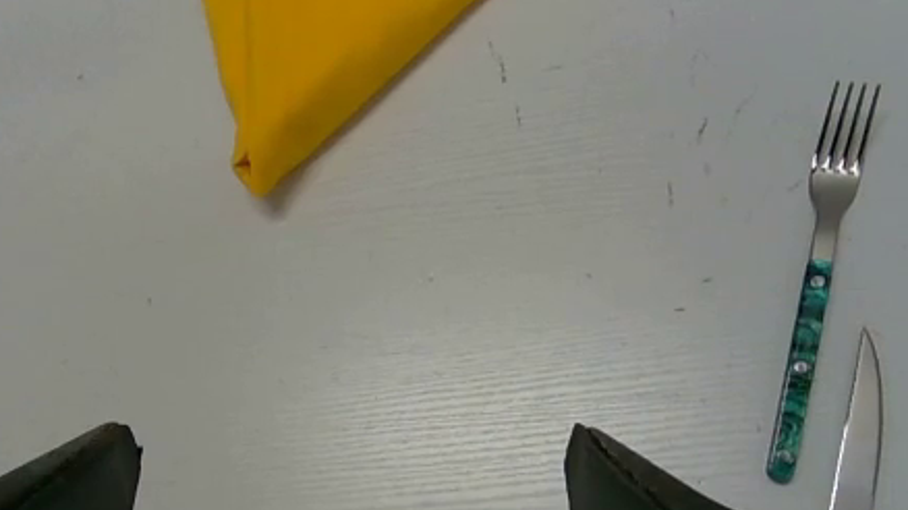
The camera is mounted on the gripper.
The left-right offset of the knife at x=861, y=446 with respect to the end effector is 0.24 meters right.
The approach depth from the fingertips to the knife at x=861, y=446 is about 0.13 meters.
